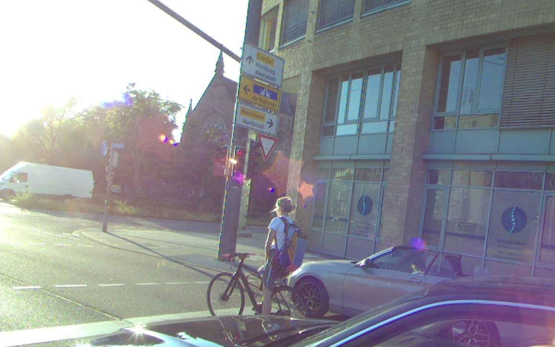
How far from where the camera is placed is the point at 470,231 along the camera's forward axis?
12948mm

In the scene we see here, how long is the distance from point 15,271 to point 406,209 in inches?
392

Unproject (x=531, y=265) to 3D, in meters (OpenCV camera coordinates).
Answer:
(6.71, 2.29, 11.52)

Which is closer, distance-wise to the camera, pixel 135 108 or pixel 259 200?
pixel 135 108

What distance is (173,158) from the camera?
65757mm

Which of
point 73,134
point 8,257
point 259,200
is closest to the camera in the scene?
point 8,257

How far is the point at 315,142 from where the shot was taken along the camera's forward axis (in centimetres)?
1887

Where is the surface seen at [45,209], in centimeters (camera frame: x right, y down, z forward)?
(-1266, 201, 2777)

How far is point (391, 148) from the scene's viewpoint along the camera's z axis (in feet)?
51.6

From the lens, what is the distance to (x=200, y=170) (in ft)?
188

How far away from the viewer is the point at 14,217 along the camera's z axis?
21.3 metres

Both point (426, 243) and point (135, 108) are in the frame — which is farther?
point (135, 108)

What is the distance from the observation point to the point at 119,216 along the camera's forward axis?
3107 cm

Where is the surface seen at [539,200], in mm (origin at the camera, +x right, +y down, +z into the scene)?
(6950, 644, 11681)

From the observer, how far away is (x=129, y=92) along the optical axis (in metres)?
52.3

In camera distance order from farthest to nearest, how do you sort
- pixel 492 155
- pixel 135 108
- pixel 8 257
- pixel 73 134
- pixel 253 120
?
pixel 73 134
pixel 135 108
pixel 253 120
pixel 492 155
pixel 8 257

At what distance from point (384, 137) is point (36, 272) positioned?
1116 cm

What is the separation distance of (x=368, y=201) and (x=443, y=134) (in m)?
3.52

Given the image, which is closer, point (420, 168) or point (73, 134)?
point (420, 168)

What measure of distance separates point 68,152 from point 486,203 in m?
74.5

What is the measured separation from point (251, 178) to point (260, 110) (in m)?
9.95

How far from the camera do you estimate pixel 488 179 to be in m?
15.2

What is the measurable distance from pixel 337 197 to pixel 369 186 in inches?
69.6
